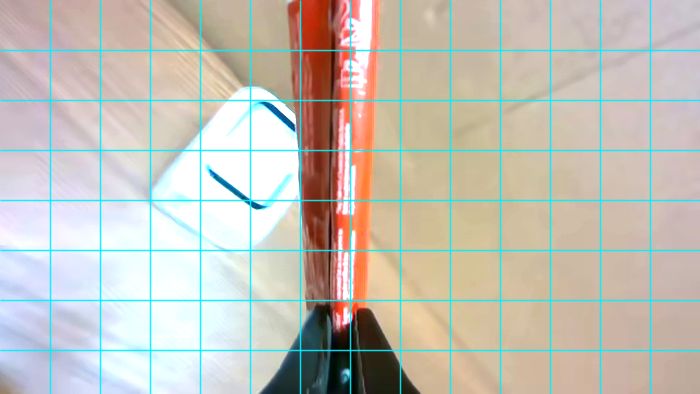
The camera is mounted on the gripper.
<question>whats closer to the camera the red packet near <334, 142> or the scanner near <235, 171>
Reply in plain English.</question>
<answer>The red packet is in front.</answer>
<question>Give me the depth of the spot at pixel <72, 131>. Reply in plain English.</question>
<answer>About 0.288 metres.</answer>
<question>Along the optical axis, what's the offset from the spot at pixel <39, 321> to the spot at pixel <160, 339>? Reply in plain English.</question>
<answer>Around 0.042 metres deeper.</answer>
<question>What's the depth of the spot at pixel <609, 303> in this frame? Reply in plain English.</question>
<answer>0.343 metres or so.</answer>
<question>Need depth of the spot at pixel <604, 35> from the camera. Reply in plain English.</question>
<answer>Its depth is about 0.226 metres.</answer>
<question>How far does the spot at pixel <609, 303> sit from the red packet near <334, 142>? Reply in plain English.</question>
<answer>0.389 metres</answer>
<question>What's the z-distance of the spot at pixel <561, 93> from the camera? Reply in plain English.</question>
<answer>It's 0.258 metres away.</answer>
